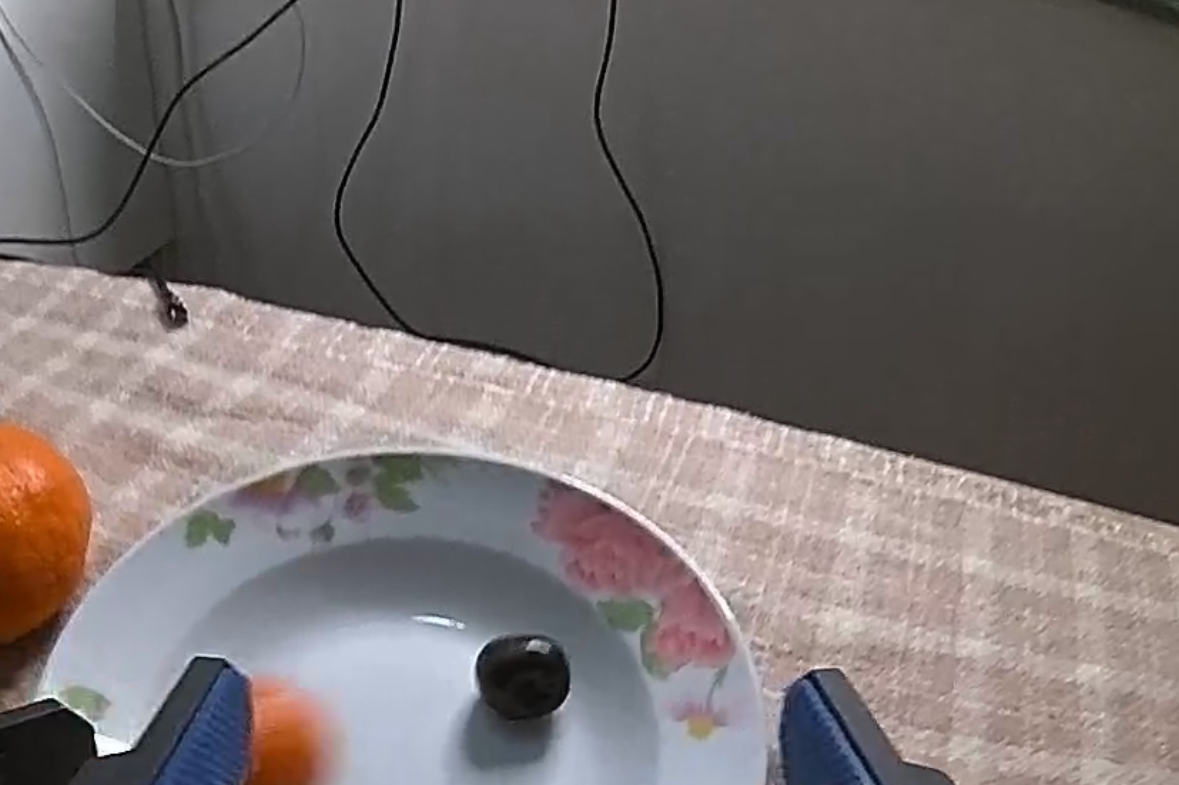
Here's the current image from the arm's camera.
Width-wise, the small dark fruit at (523, 676) comes in at 2.4 cm.
A straight line from the motion-blurred small orange at (281, 761) to the floral white plate at (704, 775) would be 9.6 cm long.
